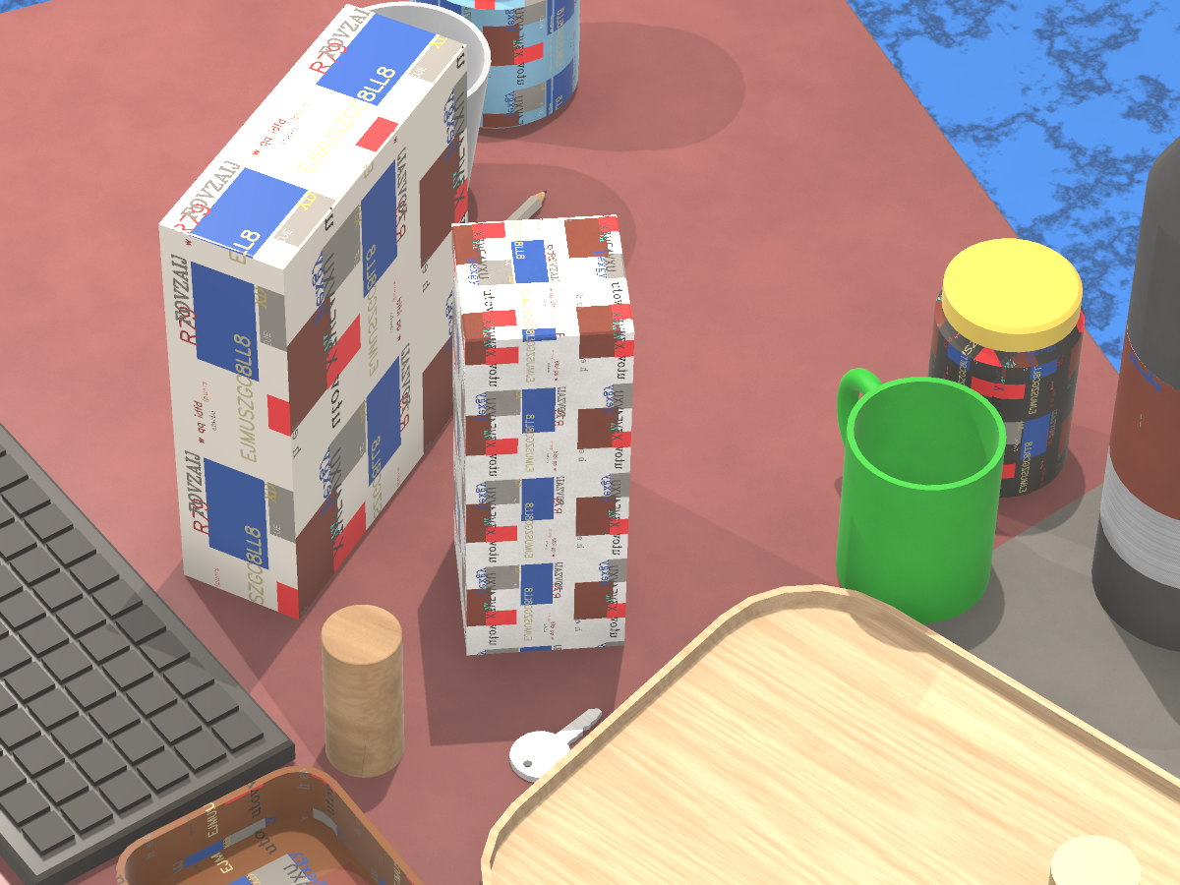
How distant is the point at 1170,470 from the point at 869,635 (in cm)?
16.1

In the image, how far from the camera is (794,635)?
6.406 feet

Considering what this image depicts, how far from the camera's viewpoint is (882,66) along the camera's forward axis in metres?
2.229

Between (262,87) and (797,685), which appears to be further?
(262,87)

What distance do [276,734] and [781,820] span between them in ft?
0.718

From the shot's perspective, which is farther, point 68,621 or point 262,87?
point 262,87

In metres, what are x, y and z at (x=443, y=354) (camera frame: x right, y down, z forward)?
(-0.066, -0.040, 2.011)

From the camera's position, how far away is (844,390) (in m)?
1.984

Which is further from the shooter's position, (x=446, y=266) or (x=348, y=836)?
(x=446, y=266)

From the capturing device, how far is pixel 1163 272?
1816mm

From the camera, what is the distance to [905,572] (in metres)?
1.940

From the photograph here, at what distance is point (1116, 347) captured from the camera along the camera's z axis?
298.8 cm

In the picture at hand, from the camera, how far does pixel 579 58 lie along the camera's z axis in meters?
2.230

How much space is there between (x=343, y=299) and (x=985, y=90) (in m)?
1.364

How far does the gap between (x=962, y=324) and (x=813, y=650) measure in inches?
6.21

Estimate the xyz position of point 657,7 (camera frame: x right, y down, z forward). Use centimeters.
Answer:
(3.4, -22.2, 225.9)

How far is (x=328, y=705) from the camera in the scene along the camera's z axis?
73.76 inches

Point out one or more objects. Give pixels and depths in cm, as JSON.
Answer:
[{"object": "mug", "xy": [917, 493], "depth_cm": 190.4}]
